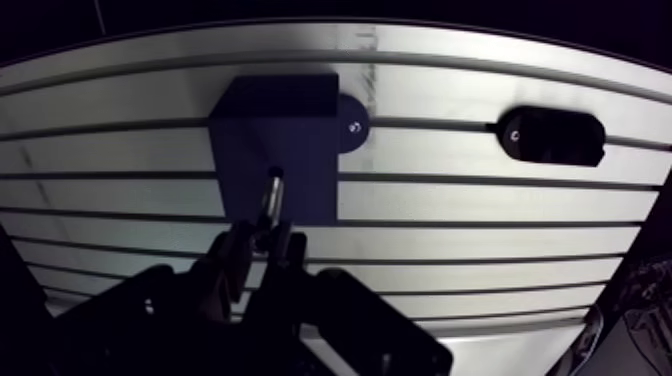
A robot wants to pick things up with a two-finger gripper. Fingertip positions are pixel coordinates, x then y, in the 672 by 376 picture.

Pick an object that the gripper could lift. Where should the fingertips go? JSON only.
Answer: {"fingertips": [[545, 171], [570, 94]]}

